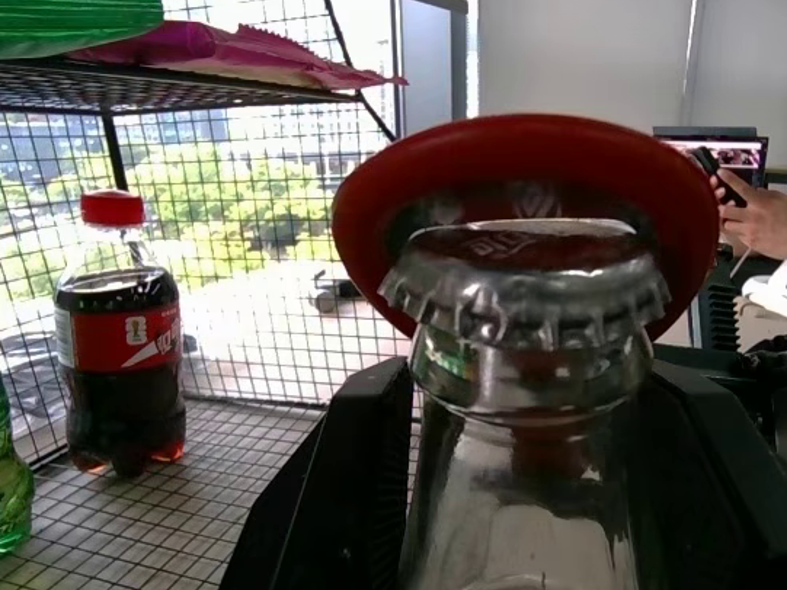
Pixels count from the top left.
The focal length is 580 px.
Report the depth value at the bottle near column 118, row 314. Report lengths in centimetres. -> Maybe 29.1 centimetres.
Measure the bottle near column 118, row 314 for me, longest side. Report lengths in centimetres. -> Around 15.6 centimetres, longest side.
